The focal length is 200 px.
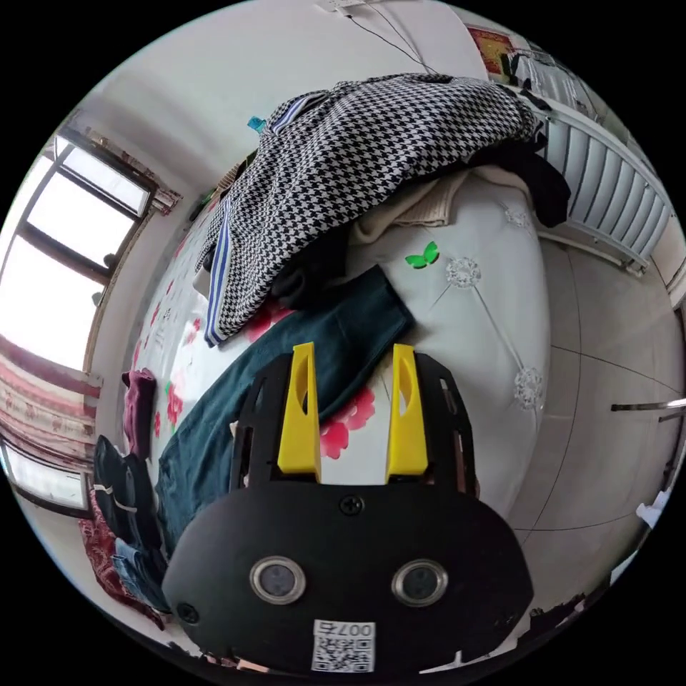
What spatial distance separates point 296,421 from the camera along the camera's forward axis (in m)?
0.073

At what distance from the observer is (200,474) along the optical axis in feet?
0.842

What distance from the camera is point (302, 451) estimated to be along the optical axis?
0.210 feet

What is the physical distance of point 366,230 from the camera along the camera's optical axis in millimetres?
215

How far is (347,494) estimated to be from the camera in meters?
0.047

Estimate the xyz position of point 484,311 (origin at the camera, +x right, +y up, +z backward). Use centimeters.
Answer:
(12.6, 3.3, -15.0)

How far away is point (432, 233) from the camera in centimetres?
19.2

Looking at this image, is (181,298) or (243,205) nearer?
(243,205)

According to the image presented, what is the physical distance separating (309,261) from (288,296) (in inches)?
1.86

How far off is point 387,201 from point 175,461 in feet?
2.017

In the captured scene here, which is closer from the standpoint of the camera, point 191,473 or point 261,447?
point 261,447

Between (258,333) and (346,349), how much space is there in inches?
6.23

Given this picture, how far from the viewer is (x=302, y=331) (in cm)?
22.8

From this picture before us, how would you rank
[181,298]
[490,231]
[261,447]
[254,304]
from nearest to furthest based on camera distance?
[261,447]
[490,231]
[254,304]
[181,298]

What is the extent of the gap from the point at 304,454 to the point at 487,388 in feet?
0.486

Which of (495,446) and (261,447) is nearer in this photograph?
(261,447)

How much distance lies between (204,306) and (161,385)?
31.7 centimetres

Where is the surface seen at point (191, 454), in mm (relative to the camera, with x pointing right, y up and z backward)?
(-286, -200, -289)

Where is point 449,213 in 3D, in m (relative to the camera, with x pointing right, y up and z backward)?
(0.122, 0.153, -0.177)

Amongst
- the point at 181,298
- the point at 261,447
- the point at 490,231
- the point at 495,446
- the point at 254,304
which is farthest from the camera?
the point at 181,298

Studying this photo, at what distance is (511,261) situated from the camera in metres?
0.143

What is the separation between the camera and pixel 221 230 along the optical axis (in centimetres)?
32.3

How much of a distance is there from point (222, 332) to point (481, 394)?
353 millimetres
